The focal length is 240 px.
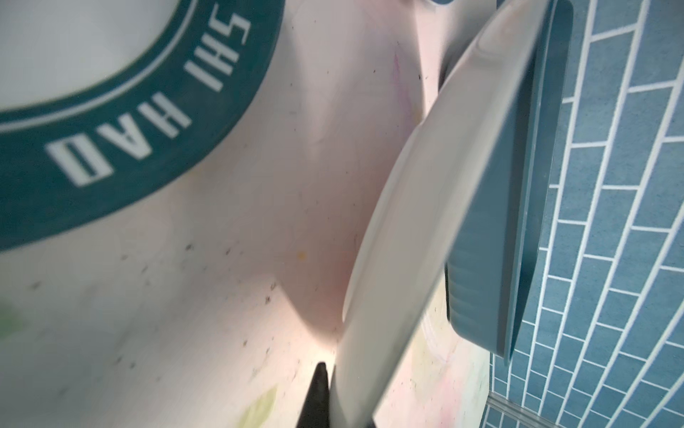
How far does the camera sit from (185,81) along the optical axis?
0.07 meters

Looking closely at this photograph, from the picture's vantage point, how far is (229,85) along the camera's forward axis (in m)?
0.08

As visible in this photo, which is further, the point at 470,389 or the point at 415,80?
the point at 470,389

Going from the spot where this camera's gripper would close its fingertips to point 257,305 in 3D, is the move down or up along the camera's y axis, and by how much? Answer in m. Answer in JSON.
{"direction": "up", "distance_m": 0.021}

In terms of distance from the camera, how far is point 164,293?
81mm

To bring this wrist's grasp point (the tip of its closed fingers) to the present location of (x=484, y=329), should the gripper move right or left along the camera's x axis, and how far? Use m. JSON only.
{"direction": "right", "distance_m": 0.174}

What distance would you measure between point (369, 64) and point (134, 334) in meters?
0.16

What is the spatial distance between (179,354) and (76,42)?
0.09 meters

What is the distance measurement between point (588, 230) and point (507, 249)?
1.081 ft

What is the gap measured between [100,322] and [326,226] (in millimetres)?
94

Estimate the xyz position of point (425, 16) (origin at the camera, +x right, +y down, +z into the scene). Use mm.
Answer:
(69, -151, 178)

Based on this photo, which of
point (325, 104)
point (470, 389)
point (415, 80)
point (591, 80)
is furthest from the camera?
point (470, 389)

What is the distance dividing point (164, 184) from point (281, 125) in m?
0.05

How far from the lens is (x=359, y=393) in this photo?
0.212 feet

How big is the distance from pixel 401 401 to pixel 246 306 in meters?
0.23

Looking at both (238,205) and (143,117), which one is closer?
(143,117)

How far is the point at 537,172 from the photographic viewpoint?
1.190 feet

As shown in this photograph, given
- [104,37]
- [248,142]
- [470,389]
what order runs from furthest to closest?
[470,389] → [248,142] → [104,37]

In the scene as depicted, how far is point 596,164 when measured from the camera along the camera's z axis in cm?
34.8

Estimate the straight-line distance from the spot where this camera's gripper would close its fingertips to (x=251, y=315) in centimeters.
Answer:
4.1

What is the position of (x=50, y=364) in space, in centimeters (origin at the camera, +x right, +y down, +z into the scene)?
(-7.7, 3.3, 6.4)

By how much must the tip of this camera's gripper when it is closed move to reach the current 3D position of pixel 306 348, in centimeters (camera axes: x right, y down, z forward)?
(-1.4, 0.9, 4.1)

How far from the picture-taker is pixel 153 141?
0.07 metres

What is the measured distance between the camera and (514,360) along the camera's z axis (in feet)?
2.23

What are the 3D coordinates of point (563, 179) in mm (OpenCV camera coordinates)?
(368, -82, 381)

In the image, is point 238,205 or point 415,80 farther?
point 415,80

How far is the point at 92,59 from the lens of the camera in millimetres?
63
